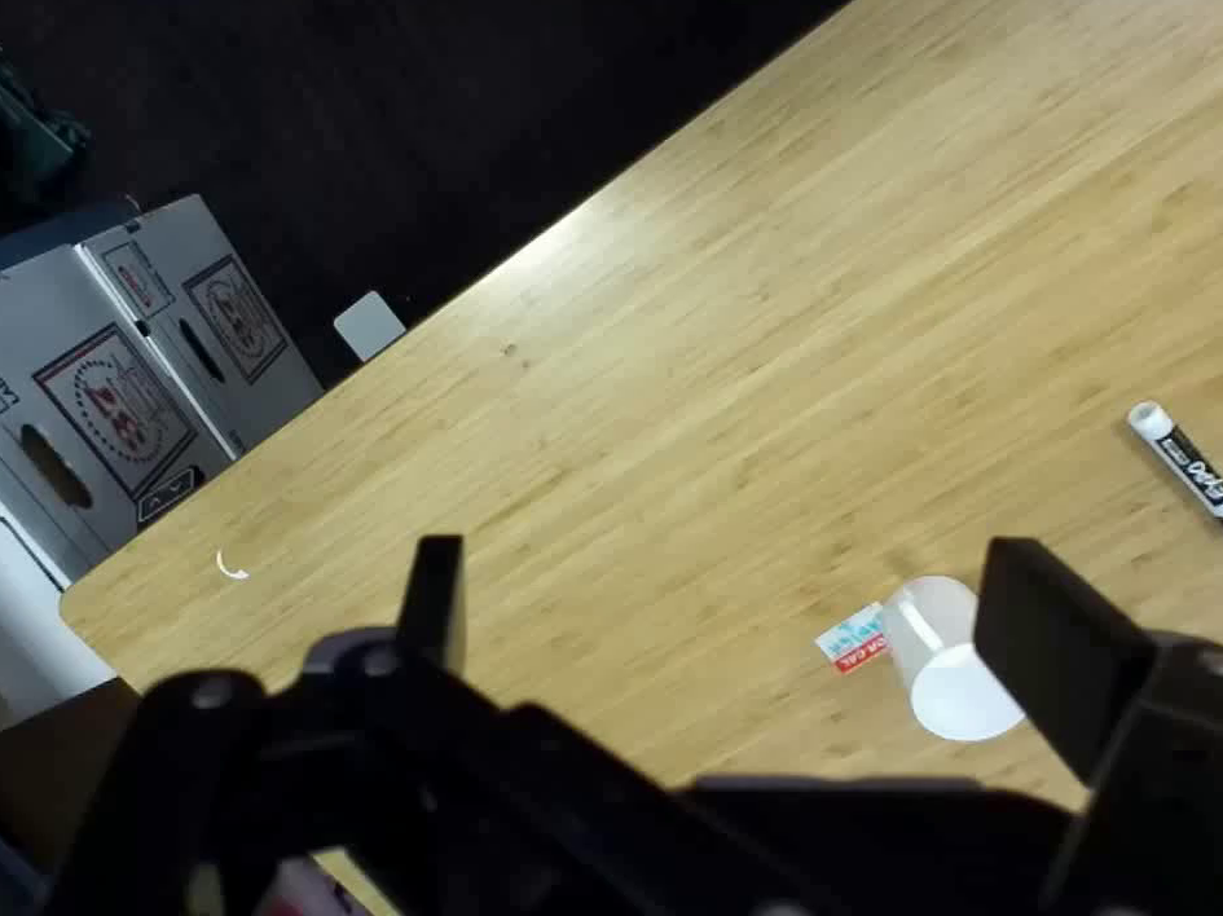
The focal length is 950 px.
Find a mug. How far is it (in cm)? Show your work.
Position in the image: (959, 690)
Endpoints: (912, 578), (980, 742)
Size in pixels = √((980 − 912)² + (742 − 578)²) = 178 px
Real size ≈ 10.8 cm
Distance from the camera = focal length × real size ÷ size in pixels = 950 × 10.8 ÷ 178 = 57.6 cm
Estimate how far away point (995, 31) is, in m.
0.51
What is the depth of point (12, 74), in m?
1.30
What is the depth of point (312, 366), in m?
1.45
